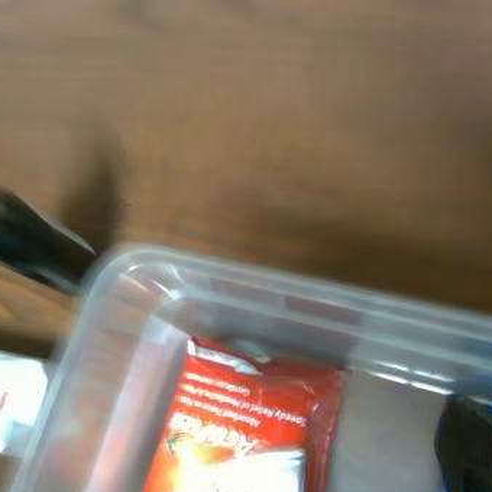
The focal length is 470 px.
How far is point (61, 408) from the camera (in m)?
0.153
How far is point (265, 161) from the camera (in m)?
0.276
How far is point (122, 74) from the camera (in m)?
0.341
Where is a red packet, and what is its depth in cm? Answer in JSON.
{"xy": [207, 460], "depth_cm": 18.4}
